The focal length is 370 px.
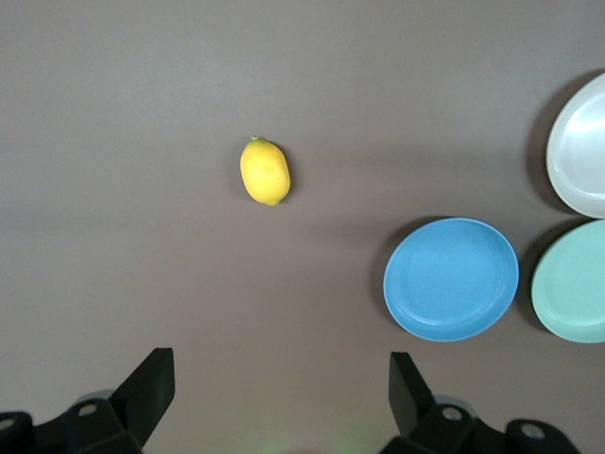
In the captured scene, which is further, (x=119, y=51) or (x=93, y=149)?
(x=93, y=149)

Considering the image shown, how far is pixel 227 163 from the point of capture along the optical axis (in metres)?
0.526

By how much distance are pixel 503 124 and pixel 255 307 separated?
0.452 m

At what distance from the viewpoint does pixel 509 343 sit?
0.595 m

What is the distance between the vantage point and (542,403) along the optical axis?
62.5 cm

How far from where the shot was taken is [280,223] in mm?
549

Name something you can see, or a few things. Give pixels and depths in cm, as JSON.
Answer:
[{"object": "beige plate", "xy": [581, 161], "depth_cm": 50.0}, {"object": "mint green plate", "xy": [577, 284], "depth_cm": 55.2}, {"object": "blue plate", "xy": [451, 279], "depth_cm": 55.9}, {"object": "yellow lemon", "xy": [265, 171], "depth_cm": 46.8}]

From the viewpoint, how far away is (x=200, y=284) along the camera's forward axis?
0.581 meters

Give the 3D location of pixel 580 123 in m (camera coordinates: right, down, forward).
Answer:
(0.368, -0.144, 0.485)

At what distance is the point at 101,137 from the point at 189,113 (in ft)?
0.440

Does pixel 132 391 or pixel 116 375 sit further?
pixel 116 375

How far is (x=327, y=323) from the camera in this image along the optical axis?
595 millimetres

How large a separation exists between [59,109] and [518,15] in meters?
0.627

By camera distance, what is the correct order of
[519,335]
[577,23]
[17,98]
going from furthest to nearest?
[519,335]
[17,98]
[577,23]

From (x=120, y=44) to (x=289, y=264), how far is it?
382mm

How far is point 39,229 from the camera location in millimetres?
563

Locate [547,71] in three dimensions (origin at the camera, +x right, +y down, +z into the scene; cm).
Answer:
(31.9, -21.0, 47.8)

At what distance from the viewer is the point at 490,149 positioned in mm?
509
